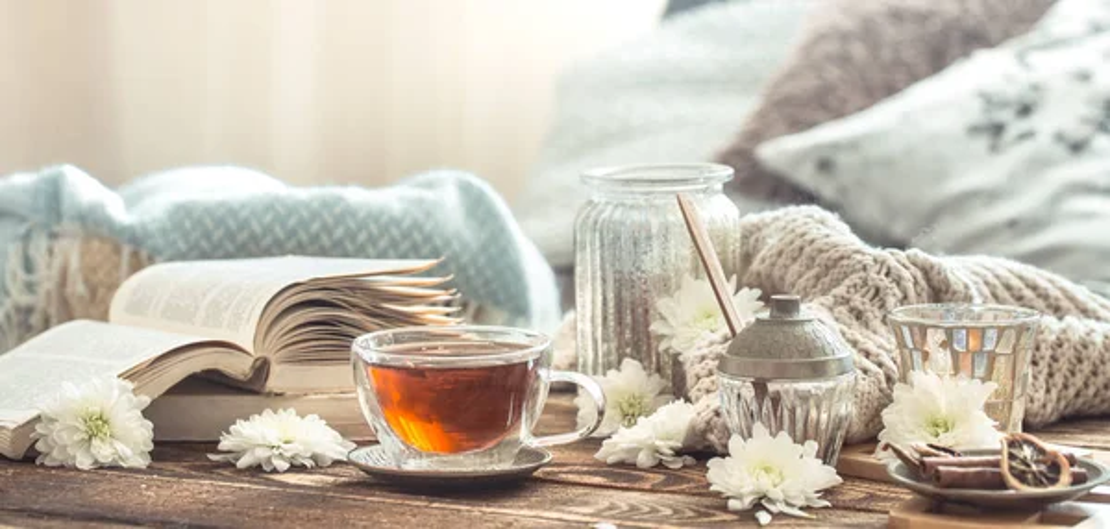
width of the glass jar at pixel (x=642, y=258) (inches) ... 4
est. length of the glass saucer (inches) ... 4
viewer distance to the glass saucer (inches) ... 47
